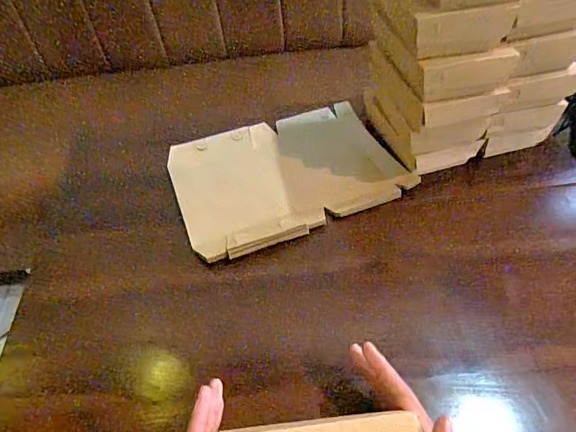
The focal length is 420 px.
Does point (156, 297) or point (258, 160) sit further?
point (258, 160)

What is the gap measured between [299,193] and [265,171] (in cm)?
7.4

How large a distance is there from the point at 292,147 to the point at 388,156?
0.495 feet

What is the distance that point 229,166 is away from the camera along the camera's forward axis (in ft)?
2.137

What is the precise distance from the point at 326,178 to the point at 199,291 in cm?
24.9

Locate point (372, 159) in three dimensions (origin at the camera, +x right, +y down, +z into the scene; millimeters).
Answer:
(129, -86, 638)

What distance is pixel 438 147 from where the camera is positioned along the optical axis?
0.576 m

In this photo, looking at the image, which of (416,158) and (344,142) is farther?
(344,142)

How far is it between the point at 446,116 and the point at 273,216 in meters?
0.263

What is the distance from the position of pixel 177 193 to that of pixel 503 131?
1.548 ft

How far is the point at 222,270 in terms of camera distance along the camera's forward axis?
535mm

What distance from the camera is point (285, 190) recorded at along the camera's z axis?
1.984ft

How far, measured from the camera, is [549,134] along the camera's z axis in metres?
0.619

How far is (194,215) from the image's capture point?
1.889 ft

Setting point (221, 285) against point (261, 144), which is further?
point (261, 144)

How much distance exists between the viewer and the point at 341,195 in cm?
59.5

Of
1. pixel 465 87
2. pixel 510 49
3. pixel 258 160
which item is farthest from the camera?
pixel 258 160

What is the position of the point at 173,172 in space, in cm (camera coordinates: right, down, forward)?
(-17.6, -6.7, 64.5)

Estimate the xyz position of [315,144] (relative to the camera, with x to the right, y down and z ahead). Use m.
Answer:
(0.044, -0.115, 0.673)

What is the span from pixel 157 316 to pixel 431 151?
0.419m

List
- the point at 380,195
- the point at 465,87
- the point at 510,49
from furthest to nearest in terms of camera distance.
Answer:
the point at 380,195 → the point at 465,87 → the point at 510,49

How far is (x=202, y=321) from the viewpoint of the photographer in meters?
0.514

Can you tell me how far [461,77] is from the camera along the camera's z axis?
52.0 centimetres
